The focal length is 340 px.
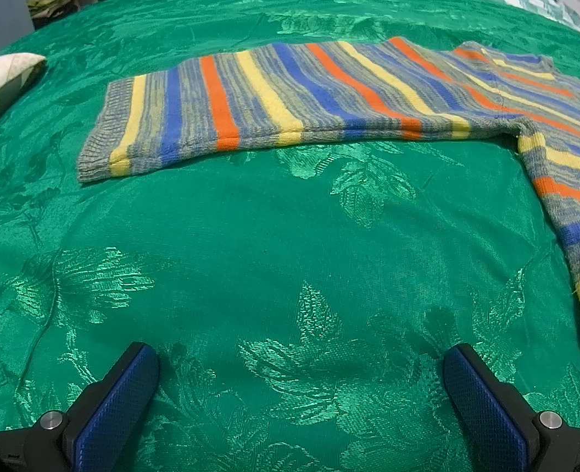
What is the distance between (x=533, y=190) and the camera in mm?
127

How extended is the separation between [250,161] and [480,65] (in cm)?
21.4

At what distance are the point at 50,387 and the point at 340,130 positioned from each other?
154mm

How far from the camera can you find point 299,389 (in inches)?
3.34

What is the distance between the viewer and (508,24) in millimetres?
421

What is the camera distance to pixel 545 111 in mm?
175

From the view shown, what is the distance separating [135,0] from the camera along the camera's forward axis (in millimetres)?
592

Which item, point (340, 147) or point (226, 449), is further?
point (340, 147)

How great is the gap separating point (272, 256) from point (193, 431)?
0.06 meters

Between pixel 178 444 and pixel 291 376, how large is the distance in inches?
1.48

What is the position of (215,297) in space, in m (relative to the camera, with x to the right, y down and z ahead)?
(-0.023, 0.019, 0.101)

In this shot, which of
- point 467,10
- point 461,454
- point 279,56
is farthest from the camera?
point 467,10

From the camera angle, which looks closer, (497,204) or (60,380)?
(60,380)

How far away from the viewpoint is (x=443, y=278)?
10.3cm

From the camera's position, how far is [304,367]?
0.09 meters

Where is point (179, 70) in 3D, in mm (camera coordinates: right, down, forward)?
(-74, -112, 201)

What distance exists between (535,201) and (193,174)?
153 millimetres

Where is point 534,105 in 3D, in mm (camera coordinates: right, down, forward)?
(170, -94, 180)

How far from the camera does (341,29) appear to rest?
262 millimetres

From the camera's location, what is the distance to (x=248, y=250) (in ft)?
0.37

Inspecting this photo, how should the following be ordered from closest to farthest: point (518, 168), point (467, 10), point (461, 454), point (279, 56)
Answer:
point (461, 454) < point (518, 168) < point (279, 56) < point (467, 10)

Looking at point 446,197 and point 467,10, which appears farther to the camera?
point 467,10

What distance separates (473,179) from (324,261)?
80 mm
